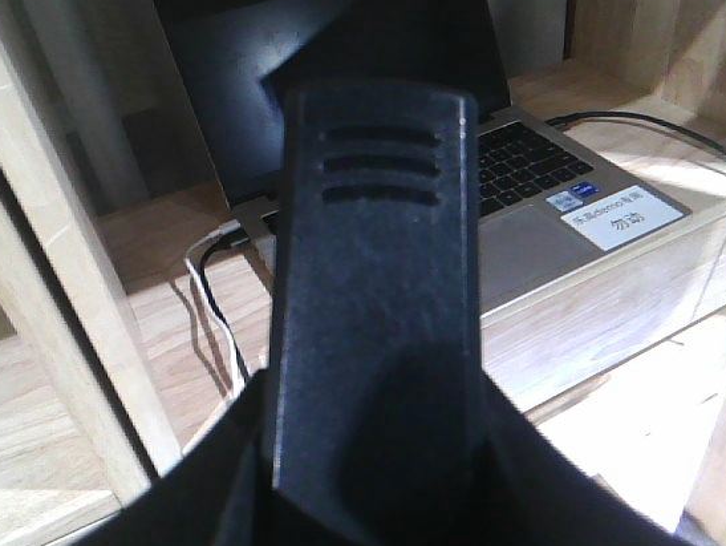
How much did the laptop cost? The photo can't show what the laptop cost, so I can't tell.
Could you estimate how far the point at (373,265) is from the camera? Its depth is about 10.3 cm.
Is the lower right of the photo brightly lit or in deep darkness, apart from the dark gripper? It is brightly lit, with some areas looking washed out.
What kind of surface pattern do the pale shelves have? They have a wood-grain pattern.
